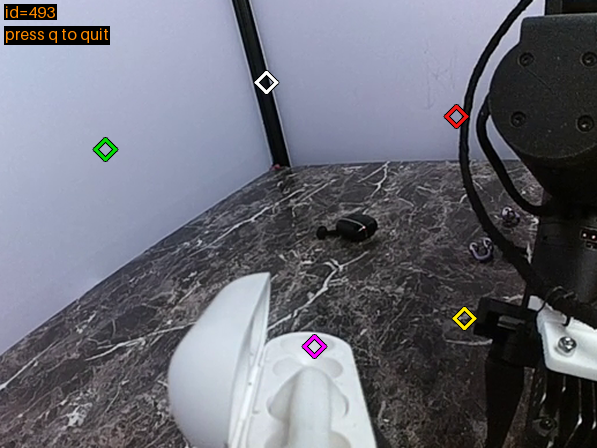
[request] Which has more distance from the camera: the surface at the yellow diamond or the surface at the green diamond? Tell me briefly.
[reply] My answer is the surface at the green diamond.
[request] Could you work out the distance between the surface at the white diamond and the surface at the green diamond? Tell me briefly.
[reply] Just about 46.1cm.
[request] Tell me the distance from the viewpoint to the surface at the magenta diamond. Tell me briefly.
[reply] It's 10.1cm away.
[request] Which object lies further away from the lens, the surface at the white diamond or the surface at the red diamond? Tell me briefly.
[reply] Looks like the surface at the white diamond.
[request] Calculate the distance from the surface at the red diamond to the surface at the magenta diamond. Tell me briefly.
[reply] Estimated: 76.4cm.
